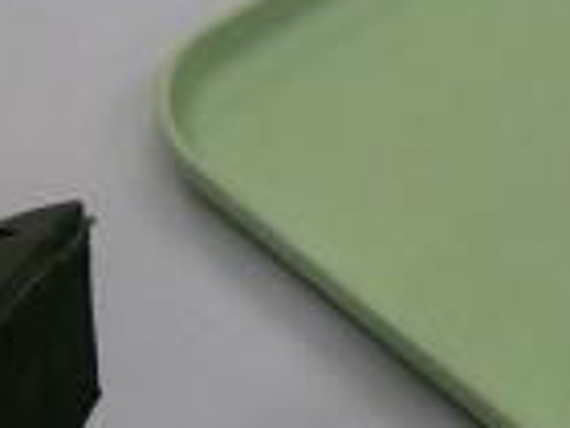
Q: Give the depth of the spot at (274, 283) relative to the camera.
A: That's 19.4 cm.
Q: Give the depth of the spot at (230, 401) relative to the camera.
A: That's 17.5 cm.
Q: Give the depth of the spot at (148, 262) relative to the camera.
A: That's 19.5 cm.
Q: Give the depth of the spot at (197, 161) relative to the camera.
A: That's 19.7 cm.
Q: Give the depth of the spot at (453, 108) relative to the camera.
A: That's 23.1 cm.
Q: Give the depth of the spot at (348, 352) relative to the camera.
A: That's 18.5 cm.
